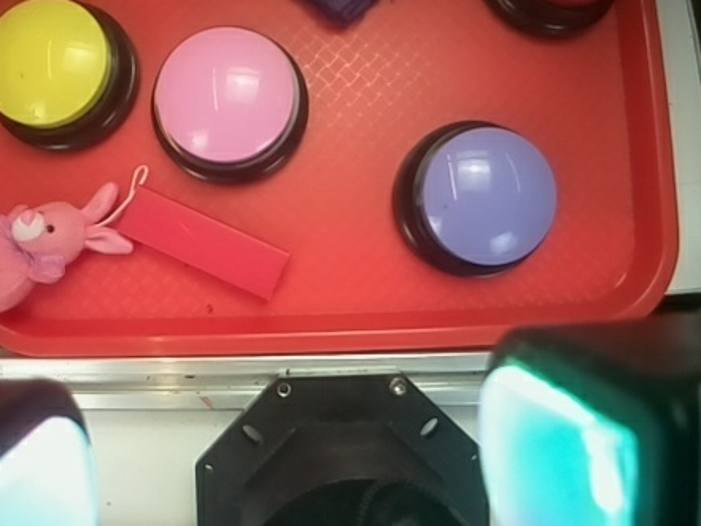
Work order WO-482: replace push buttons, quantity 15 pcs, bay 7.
Depth to the point at (404, 15), please. Round it. Answer in a sentence.
=> In camera coordinates, the point at (404, 15) has a depth of 32 centimeters.
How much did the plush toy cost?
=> I can't tell the plush toy's price from a photo.
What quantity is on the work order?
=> 15 pcs
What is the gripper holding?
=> The gripper doesn't appear to be holding anything.
I'd like to know how much farther the red tray @ (636, 151) is than the purple button @ (484, 196) from where the camera is. Round it. Answer in a sentence.
=> Compared with the purple button @ (484, 196), the red tray @ (636, 151) is farther from the lens by 4 centimeters.
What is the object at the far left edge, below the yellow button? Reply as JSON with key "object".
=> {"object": "pink plush animal"}
